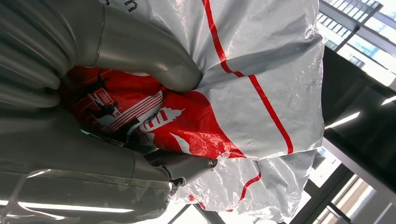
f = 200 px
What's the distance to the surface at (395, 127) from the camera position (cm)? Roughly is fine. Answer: The camera is 36cm from the surface at (395, 127).
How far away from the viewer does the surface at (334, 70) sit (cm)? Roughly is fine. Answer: Around 40cm.
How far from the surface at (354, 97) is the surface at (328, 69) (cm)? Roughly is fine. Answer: About 7cm.
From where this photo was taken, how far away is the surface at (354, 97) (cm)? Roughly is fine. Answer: Roughly 38cm from the viewpoint.
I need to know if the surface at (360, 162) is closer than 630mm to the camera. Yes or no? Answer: Yes
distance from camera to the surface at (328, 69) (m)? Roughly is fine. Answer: That's 0.40m.
